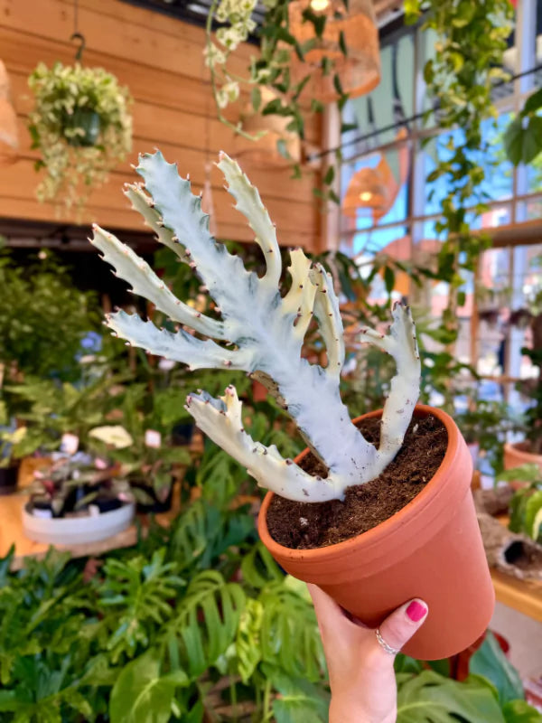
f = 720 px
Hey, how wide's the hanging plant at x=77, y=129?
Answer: 0.378 m
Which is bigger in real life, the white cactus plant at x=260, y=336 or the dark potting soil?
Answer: the white cactus plant
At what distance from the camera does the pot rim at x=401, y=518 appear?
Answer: 0.499 m
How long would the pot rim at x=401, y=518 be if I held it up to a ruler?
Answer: 0.147 m
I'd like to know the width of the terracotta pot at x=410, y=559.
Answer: 0.142 m
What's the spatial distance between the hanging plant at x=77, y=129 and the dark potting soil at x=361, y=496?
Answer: 1.578 m
